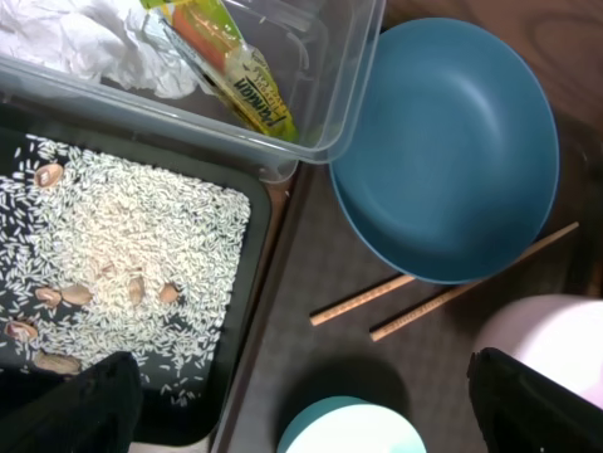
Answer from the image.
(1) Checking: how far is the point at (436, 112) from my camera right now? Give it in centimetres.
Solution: 35.8 cm.
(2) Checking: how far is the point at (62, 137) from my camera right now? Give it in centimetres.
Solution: 28.1 cm.
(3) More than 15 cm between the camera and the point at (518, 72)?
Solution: Yep.
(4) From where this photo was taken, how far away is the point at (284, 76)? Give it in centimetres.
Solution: 32.0 cm.
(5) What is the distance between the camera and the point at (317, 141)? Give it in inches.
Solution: 9.5 in.
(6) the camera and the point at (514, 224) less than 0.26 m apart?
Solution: Nope.
